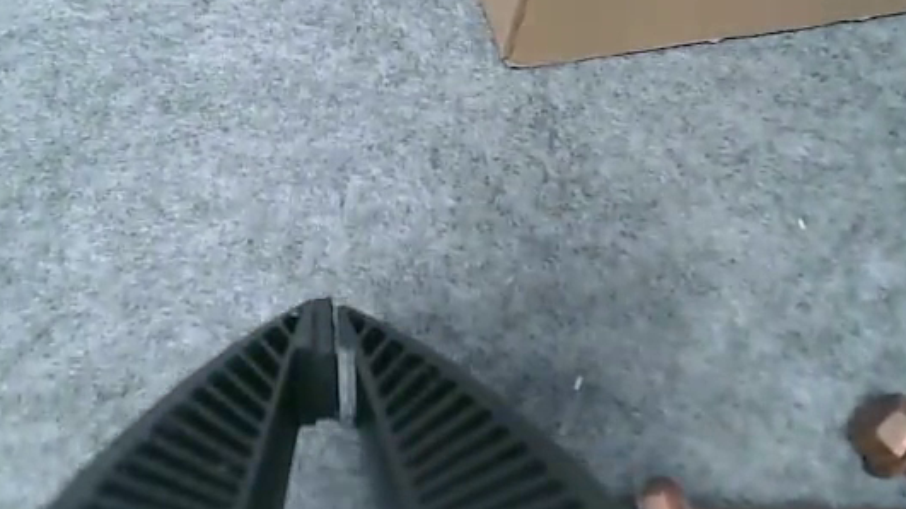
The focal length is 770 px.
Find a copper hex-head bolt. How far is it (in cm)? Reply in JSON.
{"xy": [889, 424], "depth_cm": 16.8}
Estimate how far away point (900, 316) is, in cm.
19.5
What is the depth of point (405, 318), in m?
0.19
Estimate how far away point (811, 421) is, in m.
0.18
